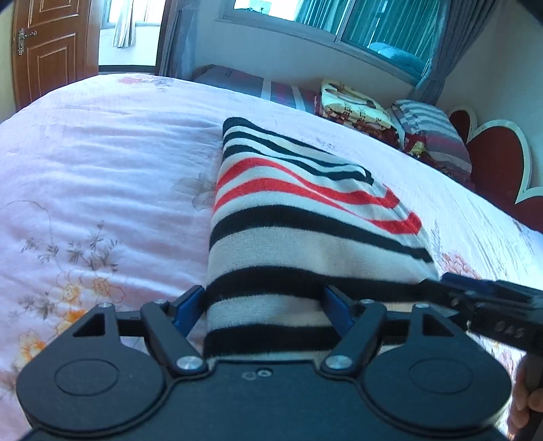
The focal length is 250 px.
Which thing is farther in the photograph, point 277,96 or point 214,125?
point 277,96

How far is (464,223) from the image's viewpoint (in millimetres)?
406

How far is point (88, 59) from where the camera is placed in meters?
1.401

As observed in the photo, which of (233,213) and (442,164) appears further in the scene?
(442,164)

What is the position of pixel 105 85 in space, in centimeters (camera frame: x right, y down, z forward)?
(-33.8, -30.7, 39.4)

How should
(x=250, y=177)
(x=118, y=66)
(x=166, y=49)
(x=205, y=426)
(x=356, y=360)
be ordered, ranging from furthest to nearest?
(x=118, y=66)
(x=166, y=49)
(x=250, y=177)
(x=356, y=360)
(x=205, y=426)

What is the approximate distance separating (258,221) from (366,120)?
1.272 meters

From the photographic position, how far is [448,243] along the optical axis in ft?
1.103

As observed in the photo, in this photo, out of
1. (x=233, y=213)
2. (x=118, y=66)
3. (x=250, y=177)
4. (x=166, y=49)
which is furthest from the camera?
(x=118, y=66)

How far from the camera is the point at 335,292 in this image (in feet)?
0.424

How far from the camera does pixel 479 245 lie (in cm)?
36.9

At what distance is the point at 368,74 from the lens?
1.519m

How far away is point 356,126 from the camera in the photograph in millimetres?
1197

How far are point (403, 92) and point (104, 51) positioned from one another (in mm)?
3702

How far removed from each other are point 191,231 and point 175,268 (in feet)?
0.130

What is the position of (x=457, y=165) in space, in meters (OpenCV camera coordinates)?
(1.191, -0.408, 1.203)

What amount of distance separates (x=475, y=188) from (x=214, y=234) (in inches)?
75.15

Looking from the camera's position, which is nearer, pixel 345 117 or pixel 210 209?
pixel 210 209

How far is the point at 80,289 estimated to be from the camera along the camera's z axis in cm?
14.8

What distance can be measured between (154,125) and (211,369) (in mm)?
362

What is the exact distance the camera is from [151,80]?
1.494 feet

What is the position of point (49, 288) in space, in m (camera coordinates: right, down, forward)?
(-0.163, 0.043, 0.137)
